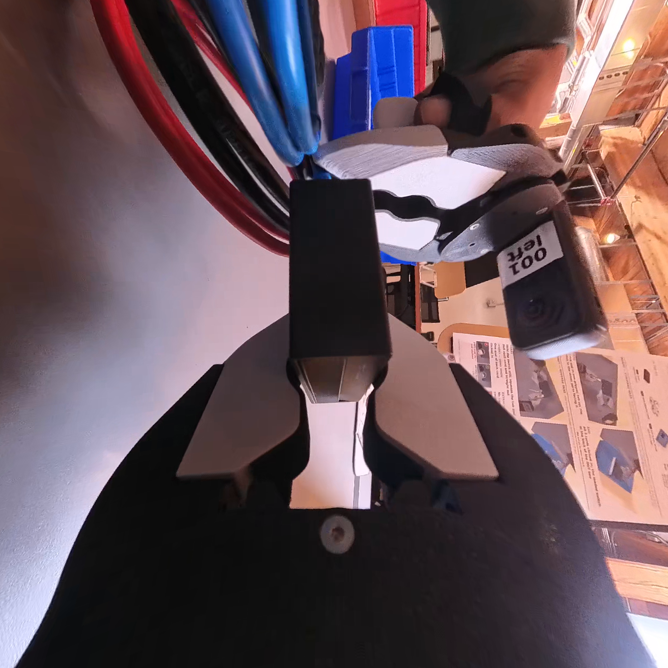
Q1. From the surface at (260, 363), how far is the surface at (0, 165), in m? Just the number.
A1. 0.08

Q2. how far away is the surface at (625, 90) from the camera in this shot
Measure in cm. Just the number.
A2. 319

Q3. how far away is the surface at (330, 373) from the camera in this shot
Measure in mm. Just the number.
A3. 75

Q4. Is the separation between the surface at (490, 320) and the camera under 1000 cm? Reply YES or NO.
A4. YES.

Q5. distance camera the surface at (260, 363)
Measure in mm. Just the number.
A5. 94

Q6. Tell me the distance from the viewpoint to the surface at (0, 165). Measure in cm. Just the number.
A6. 7

